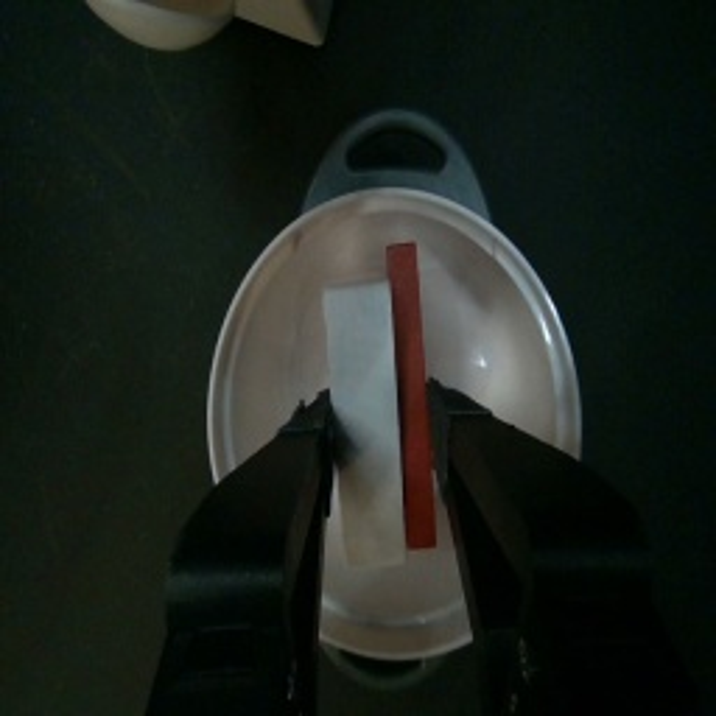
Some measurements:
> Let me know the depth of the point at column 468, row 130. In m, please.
The point at column 468, row 130 sits about 0.16 metres away.
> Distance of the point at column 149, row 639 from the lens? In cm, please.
Roughly 21 centimetres from the viewpoint.
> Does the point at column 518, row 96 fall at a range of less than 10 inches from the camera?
Yes.
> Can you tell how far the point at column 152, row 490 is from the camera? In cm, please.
Roughly 20 centimetres.
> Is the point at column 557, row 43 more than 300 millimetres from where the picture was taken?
No.
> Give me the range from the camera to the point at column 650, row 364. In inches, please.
I'd estimate 6 inches.
